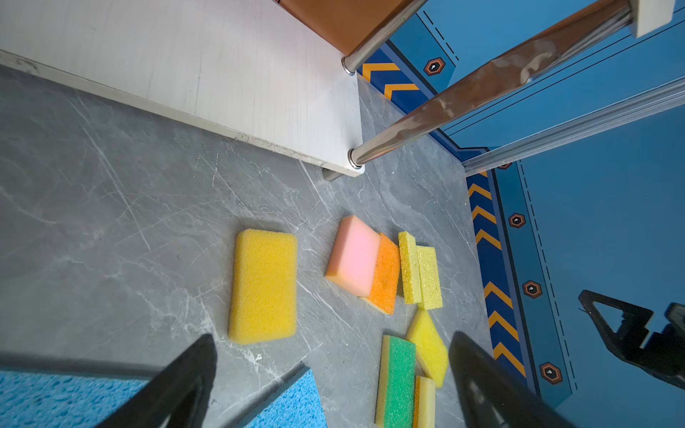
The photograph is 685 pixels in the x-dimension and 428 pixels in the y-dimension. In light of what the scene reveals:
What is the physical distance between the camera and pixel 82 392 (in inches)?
6.87

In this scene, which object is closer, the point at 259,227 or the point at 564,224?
the point at 259,227

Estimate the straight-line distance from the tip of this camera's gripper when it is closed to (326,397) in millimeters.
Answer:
286

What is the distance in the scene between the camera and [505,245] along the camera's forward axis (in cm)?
77.2

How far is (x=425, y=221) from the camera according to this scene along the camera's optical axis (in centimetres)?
58.7

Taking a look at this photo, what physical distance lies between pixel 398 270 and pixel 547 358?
0.561 m

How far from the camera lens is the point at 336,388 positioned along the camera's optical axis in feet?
1.075

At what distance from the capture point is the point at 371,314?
1.318 feet

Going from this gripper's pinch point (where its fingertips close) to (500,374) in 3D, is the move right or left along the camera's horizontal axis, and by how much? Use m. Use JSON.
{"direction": "right", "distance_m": 0.049}

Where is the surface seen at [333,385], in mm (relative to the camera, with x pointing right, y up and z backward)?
(0, -223, -326)

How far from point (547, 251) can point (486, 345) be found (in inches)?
12.18

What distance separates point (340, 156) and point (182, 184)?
19.6 cm

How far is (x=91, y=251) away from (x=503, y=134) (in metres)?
0.964

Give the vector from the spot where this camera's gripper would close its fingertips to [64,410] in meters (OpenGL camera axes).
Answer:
(-0.187, -0.081, -0.073)

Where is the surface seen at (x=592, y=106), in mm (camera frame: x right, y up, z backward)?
(690, 257, -638)

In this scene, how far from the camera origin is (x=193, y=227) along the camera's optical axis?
0.849 ft

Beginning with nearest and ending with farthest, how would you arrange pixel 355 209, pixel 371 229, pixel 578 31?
pixel 578 31 → pixel 371 229 → pixel 355 209

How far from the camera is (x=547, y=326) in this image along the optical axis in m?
0.654

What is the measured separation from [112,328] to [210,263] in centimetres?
8.8

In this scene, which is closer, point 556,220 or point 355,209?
point 355,209

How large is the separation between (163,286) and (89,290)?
2.02 inches

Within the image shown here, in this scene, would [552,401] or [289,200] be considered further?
[552,401]

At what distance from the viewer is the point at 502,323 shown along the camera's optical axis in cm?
72.9

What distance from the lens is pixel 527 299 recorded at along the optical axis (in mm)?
699

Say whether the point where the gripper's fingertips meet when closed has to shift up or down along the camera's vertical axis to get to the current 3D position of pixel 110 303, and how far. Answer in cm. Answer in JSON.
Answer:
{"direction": "down", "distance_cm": 2.4}

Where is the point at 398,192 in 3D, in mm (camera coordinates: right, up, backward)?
(145, 36, -538)

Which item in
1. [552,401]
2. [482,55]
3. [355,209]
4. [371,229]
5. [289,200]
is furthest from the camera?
[552,401]
